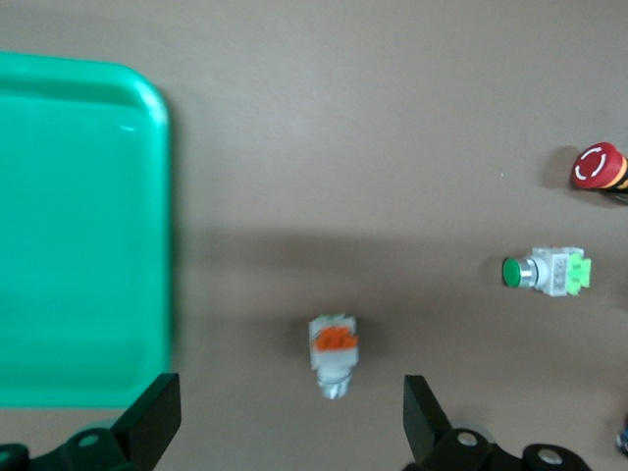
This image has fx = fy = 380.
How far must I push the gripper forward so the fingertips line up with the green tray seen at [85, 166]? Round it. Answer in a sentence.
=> Only counting the approach direction, the green tray seen at [85, 166] is forward of the fingertip plane by 6 in.
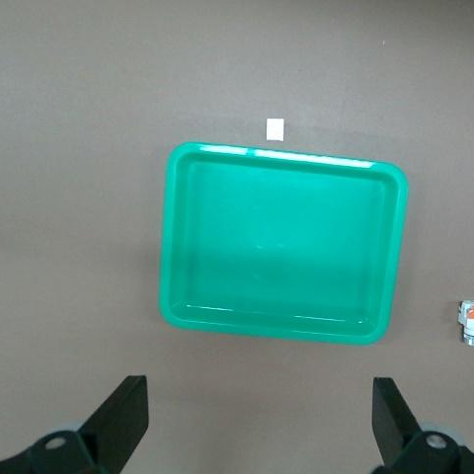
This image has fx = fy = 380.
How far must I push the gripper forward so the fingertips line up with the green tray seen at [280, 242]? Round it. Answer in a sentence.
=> Only counting the approach direction, the green tray seen at [280, 242] is forward of the fingertip plane by 16 in.
